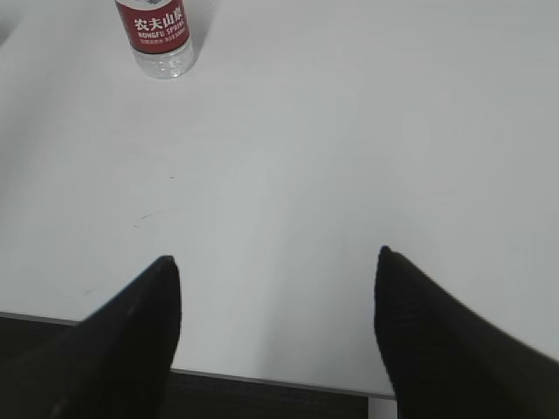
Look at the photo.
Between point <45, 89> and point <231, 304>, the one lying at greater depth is point <45, 89>.
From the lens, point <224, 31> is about 52.5 cm away.
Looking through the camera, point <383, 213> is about 38.3 cm away.
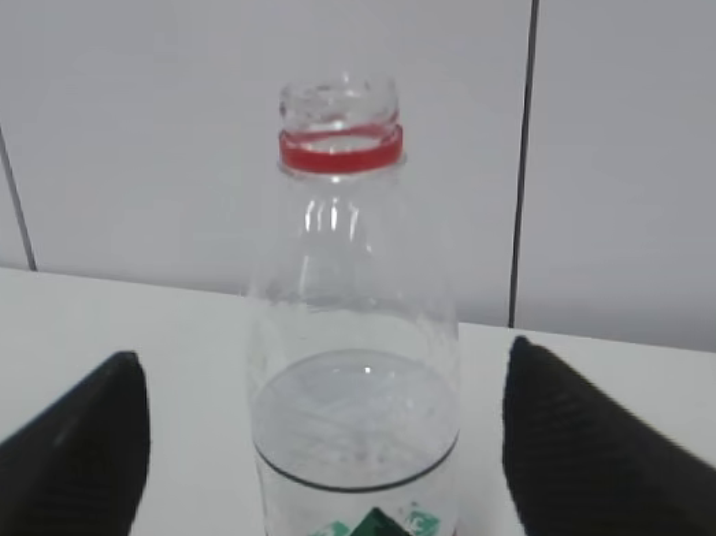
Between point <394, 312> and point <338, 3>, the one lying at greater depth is point <338, 3>.
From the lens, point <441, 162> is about 44.6 cm away.
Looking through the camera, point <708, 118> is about 39.8 cm away.
